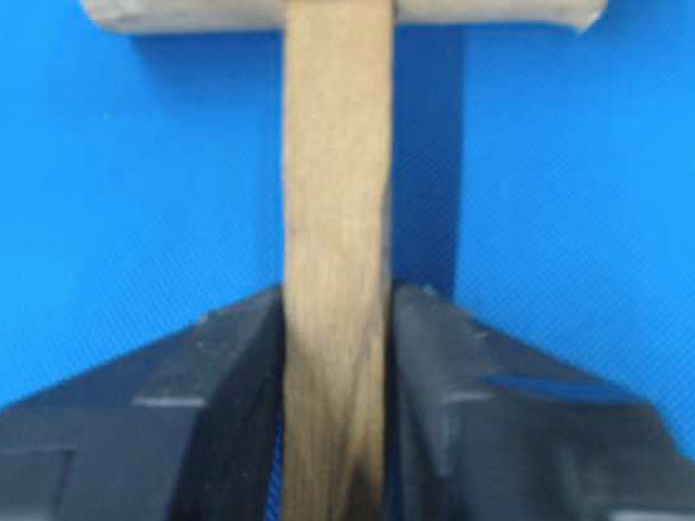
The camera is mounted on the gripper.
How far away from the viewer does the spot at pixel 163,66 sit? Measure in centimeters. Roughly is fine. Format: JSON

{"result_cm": 18}

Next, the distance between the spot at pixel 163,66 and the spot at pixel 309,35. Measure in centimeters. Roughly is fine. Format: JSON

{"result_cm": 5}

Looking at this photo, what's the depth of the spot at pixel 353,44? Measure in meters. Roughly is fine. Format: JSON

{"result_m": 0.14}

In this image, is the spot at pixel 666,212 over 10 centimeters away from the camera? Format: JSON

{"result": true}

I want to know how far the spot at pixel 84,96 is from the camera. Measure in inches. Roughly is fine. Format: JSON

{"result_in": 7}

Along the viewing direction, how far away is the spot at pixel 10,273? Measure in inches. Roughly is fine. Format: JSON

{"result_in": 7}

